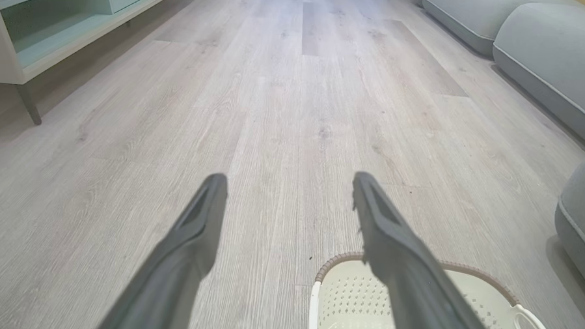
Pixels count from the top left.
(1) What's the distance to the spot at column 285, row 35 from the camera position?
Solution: 1.807 m
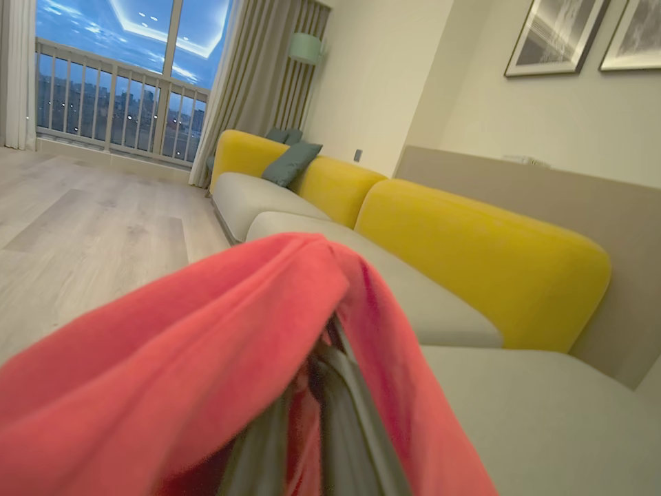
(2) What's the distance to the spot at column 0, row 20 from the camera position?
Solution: 2.473 m
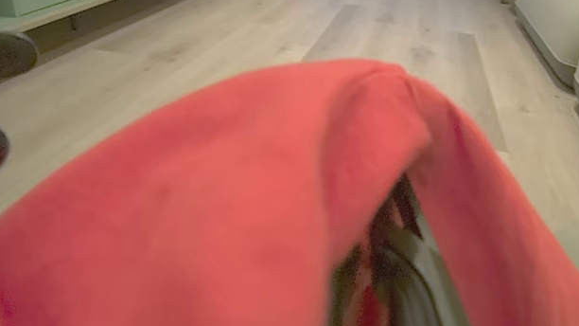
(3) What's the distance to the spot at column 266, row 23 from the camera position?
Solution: 2.260 m
